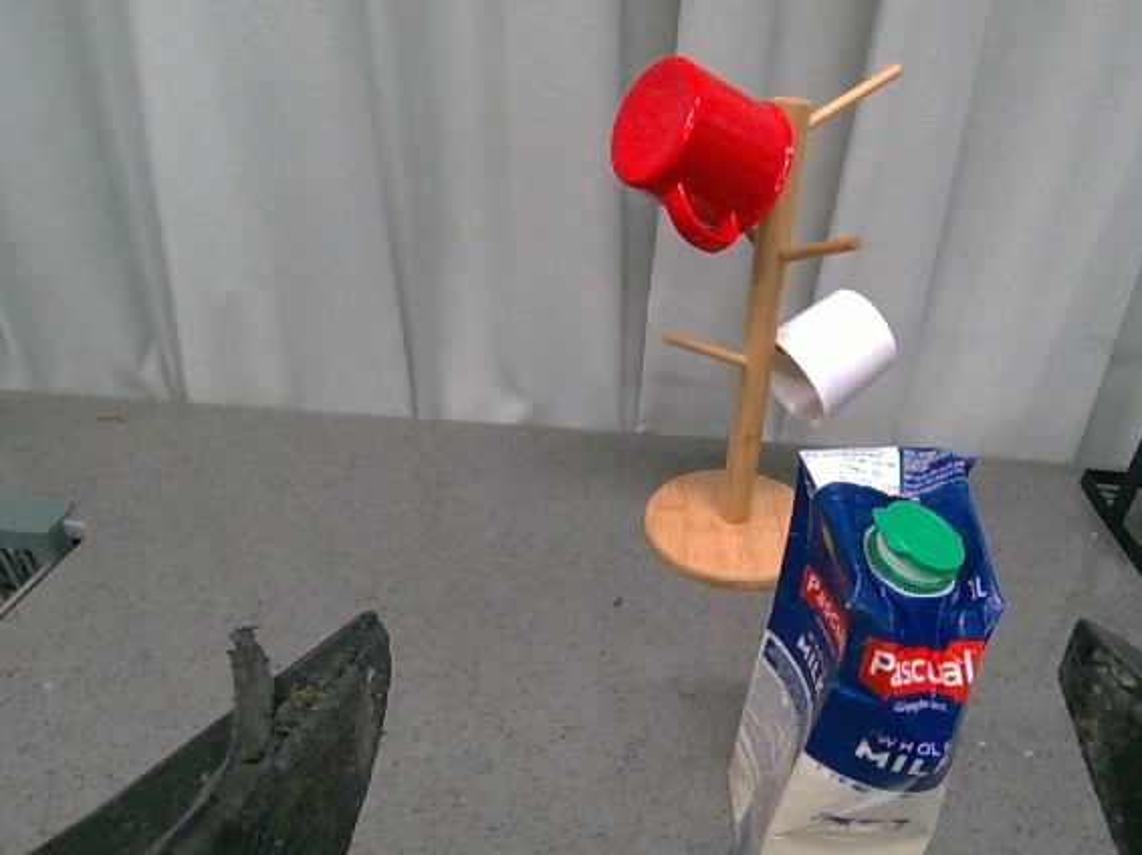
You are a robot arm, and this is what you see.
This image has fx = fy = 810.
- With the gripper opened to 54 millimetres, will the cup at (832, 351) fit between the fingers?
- nope
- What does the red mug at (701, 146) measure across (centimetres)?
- around 9.3 centimetres
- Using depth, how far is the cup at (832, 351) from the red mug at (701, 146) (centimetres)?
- around 16.9 centimetres
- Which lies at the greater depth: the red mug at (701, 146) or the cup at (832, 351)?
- the cup
